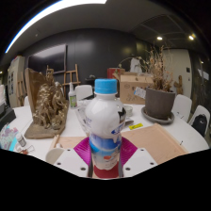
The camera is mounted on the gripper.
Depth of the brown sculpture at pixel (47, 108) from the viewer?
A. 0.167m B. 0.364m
B. 0.364m
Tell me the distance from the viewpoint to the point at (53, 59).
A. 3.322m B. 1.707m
B. 1.707m
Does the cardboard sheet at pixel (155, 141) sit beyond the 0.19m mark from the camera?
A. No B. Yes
B. Yes
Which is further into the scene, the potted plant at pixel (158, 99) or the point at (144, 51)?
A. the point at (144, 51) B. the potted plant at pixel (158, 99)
A. the point at (144, 51)
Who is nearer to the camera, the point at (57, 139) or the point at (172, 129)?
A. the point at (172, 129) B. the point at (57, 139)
B. the point at (57, 139)
